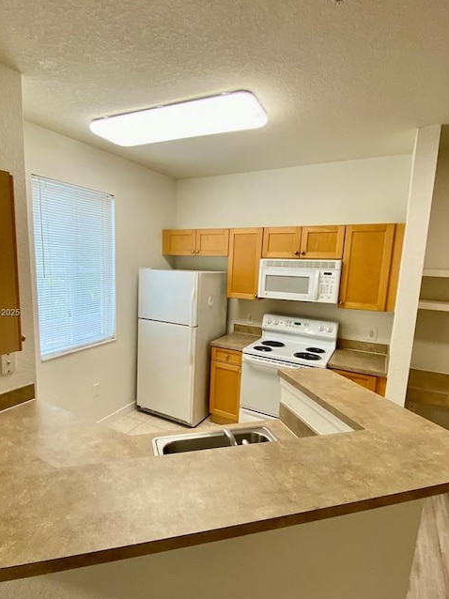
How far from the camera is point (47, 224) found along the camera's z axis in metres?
2.49

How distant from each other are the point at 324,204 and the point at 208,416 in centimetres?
255

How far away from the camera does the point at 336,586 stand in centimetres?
104

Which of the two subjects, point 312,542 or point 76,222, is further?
point 76,222

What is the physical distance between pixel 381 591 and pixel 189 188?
3.79 meters

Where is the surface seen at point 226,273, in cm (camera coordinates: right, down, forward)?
(1, -28, 365)

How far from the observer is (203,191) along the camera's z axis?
12.7ft

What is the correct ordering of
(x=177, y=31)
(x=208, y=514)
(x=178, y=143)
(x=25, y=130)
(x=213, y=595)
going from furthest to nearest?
1. (x=178, y=143)
2. (x=25, y=130)
3. (x=177, y=31)
4. (x=213, y=595)
5. (x=208, y=514)

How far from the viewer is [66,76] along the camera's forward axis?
65.5 inches

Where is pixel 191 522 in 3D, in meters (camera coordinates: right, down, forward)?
(-0.07, 0.49, 0.68)

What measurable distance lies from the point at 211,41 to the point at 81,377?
105 inches

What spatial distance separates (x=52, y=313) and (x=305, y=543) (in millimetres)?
2418

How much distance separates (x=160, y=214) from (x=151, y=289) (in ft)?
3.14

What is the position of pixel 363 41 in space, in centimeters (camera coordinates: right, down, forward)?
(55, -104, 142)

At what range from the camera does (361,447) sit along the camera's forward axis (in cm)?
105

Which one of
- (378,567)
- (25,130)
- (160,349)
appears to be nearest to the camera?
(378,567)

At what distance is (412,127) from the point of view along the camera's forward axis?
2.38 metres

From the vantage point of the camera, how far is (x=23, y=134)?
63.8 inches

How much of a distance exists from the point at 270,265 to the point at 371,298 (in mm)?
933

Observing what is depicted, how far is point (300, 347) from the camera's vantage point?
320 centimetres

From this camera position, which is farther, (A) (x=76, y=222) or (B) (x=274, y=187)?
(B) (x=274, y=187)

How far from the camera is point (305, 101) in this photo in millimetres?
1978

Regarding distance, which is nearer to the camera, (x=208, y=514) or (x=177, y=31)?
(x=208, y=514)
